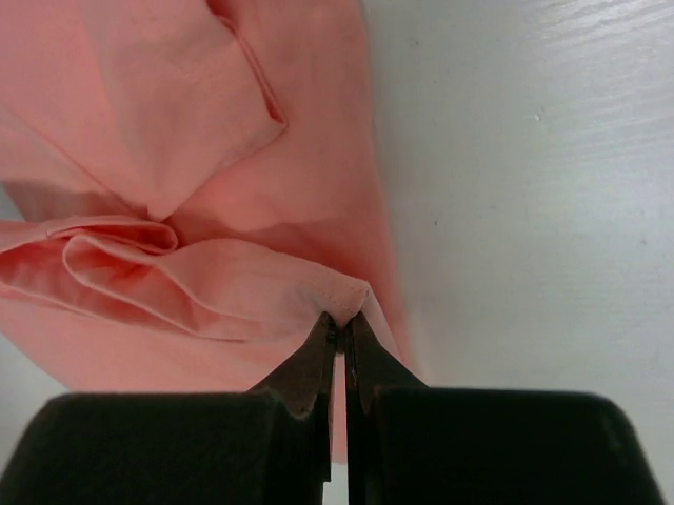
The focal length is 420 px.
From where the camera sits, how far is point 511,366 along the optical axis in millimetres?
205

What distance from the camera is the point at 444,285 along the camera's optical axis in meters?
0.189

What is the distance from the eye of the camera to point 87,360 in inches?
9.50

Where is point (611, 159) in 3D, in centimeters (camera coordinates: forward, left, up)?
(14.1, -9.3, 3.3)

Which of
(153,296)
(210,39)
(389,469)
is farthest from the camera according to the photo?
(153,296)

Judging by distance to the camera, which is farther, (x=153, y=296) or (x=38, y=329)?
(x=38, y=329)

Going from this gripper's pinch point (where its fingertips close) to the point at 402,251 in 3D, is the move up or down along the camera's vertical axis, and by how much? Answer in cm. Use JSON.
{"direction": "up", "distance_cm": 2.5}

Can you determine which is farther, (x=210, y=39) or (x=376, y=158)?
(x=376, y=158)

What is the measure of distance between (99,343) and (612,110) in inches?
10.36

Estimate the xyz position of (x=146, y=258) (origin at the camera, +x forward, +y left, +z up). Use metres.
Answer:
(0.182, 0.086, -0.001)

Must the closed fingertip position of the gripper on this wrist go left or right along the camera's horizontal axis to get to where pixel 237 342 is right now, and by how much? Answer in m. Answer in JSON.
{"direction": "left", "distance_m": 0.047}

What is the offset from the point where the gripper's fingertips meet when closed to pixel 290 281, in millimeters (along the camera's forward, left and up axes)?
(4, 17, 14)

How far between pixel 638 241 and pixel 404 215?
88mm

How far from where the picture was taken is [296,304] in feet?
0.499

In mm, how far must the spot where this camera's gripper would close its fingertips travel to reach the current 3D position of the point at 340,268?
41

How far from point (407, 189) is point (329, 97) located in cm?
4.7

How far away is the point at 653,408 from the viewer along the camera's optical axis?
19.5 centimetres

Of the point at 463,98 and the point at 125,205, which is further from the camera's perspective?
the point at 125,205

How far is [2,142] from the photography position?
20.7cm

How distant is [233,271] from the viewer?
0.549 ft

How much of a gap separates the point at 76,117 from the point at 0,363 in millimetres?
329

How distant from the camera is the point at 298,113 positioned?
160mm

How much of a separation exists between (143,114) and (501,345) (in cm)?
18.9

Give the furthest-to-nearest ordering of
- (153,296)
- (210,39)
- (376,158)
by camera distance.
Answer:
(153,296) → (376,158) → (210,39)

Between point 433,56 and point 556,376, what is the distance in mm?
158

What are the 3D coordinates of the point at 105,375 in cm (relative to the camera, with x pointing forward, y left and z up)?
(24.6, 14.1, -7.2)

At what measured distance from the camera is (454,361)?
214 millimetres
